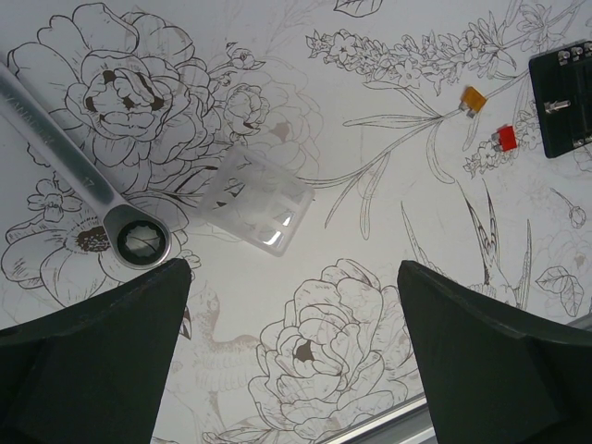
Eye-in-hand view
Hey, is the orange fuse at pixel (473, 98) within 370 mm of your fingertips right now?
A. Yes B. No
A.

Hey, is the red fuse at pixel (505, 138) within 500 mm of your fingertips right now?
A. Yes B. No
A.

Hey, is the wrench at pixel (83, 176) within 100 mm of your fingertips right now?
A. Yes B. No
B.

